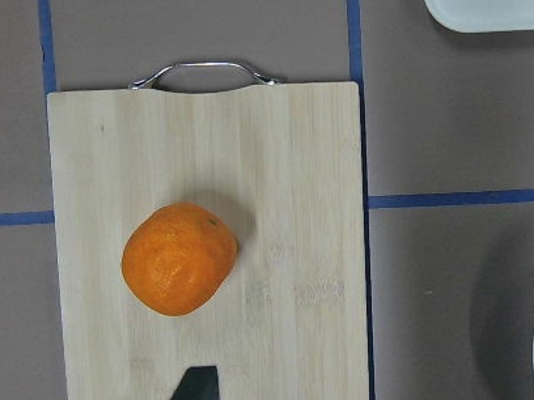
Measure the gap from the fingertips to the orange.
Around 29.0 cm to the orange.
